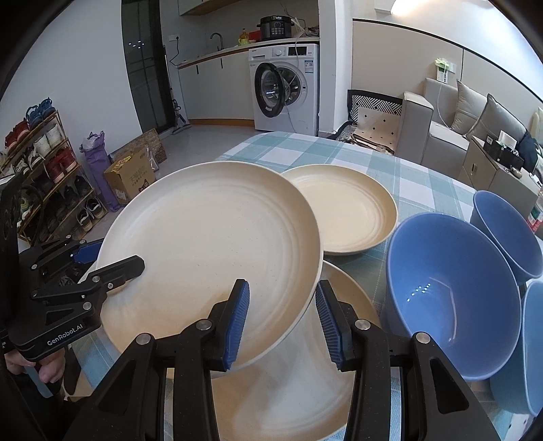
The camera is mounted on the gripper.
Question: Give the pixel coordinates of a smaller cream plate. Write null for anything that's not in the picture.
Answer: <353, 210>

Question: At what distance from the camera does the large cream round plate at <210, 244> appear in mm? Answer in a sentence. Write null for anything that's not in the picture.
Answer: It's roughly 168 mm from the lens.

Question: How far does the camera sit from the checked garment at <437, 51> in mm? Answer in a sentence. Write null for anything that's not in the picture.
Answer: null

